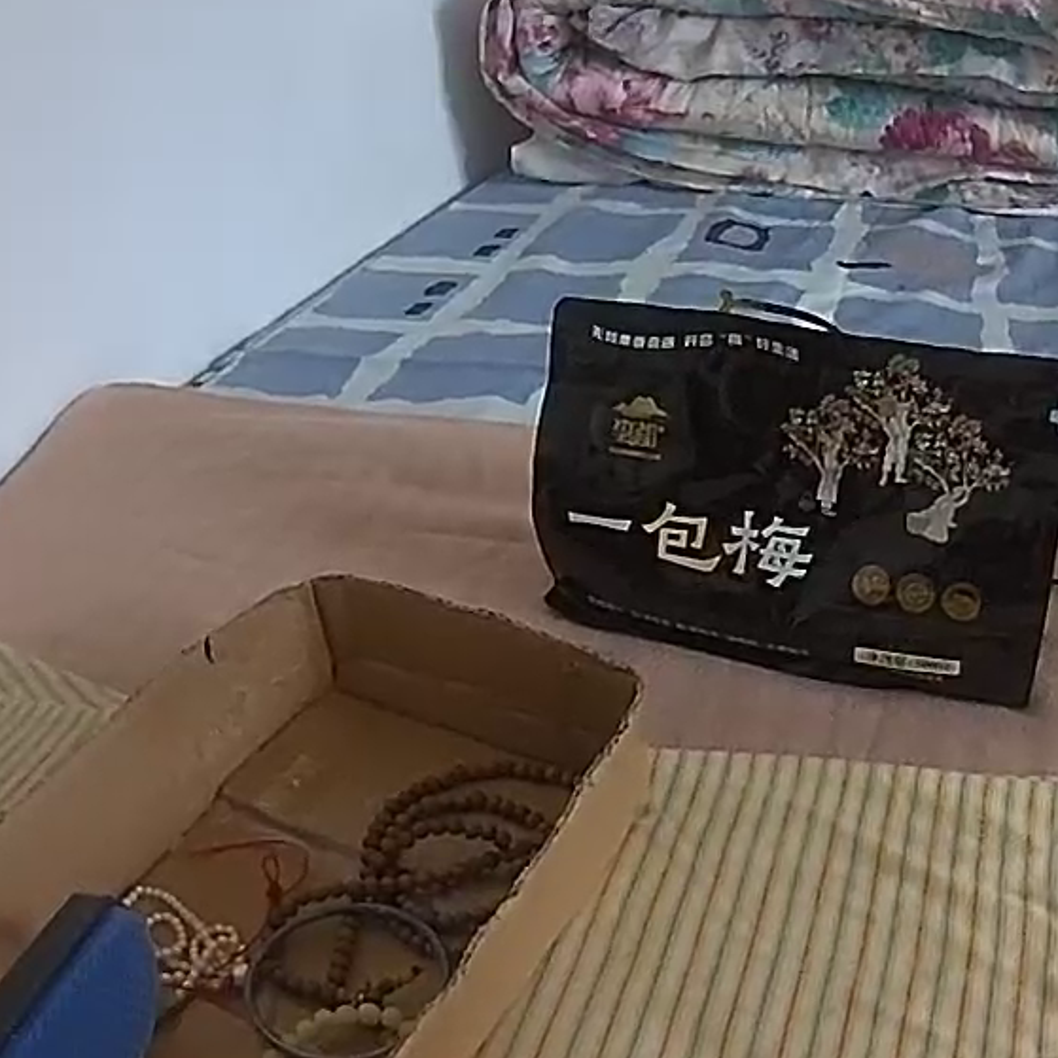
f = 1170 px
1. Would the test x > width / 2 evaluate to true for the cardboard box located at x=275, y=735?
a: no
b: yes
a: no
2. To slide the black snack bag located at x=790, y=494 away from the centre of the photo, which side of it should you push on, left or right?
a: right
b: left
b: left
